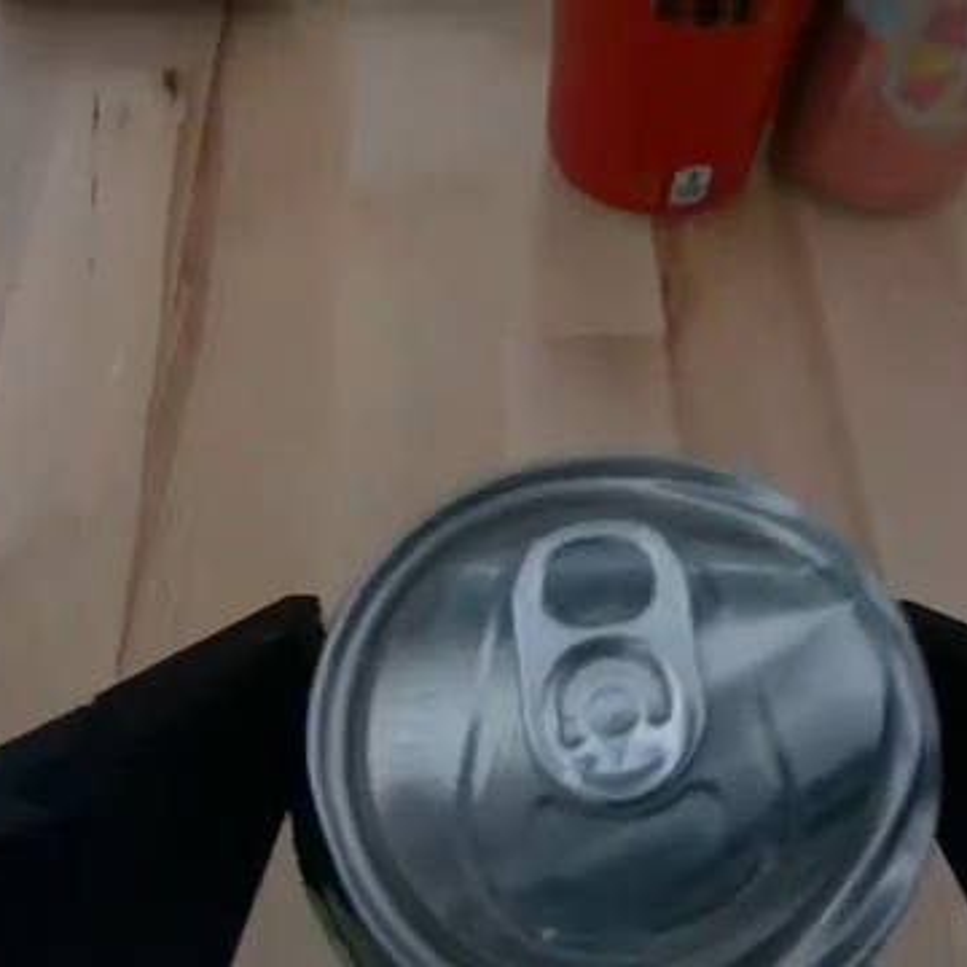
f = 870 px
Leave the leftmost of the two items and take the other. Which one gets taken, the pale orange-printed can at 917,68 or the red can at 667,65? The pale orange-printed can
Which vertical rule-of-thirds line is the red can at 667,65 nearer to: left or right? Right
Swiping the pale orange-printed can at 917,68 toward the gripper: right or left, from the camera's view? Left
